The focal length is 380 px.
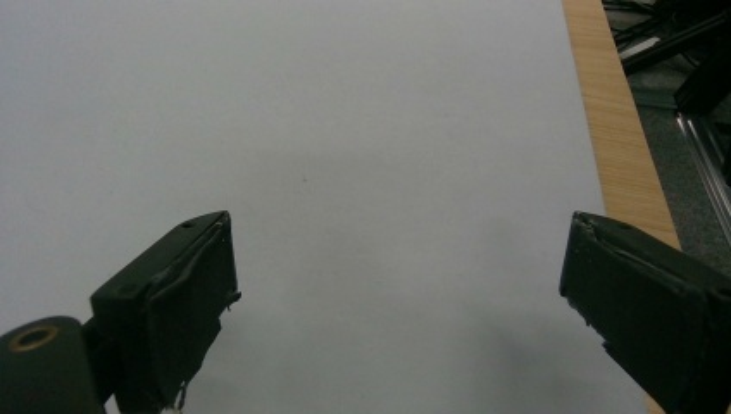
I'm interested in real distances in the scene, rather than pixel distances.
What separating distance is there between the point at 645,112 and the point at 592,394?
4.216 ft

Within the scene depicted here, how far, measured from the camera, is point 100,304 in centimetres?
5.9

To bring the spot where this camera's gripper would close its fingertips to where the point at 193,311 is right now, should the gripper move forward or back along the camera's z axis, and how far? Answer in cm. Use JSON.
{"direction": "back", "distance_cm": 4.0}

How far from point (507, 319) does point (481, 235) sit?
0.031 m

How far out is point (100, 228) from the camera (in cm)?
13.5

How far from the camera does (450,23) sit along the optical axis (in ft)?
0.714

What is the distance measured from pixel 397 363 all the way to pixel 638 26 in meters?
1.644

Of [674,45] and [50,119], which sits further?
[674,45]

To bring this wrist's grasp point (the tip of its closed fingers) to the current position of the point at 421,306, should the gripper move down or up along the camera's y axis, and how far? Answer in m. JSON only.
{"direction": "down", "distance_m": 0.026}

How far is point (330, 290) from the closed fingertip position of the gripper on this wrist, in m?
0.032

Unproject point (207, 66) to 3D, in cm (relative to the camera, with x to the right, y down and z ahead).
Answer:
(-7.9, -7.1, 18.9)

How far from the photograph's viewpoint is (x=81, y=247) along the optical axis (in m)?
0.131

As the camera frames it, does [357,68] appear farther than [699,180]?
No

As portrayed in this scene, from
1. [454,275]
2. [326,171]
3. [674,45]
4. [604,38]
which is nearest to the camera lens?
[454,275]

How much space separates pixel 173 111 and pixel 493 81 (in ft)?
0.508

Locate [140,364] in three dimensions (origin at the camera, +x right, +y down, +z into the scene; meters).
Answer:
(-0.037, 0.026, 0.061)

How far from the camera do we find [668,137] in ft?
3.417

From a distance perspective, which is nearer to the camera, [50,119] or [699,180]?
[50,119]

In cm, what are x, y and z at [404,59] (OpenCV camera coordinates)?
(2.1, -7.7, 19.6)

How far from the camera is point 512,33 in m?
0.214

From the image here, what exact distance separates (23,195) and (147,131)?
5.0 cm

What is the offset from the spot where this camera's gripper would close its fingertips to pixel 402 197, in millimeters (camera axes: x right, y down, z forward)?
(6, -10, 34)

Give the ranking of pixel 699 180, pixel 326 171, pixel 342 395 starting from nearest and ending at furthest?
1. pixel 342 395
2. pixel 326 171
3. pixel 699 180

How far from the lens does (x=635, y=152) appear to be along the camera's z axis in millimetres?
182

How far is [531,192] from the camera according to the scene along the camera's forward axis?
5.90 inches

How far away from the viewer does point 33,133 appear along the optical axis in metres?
0.161
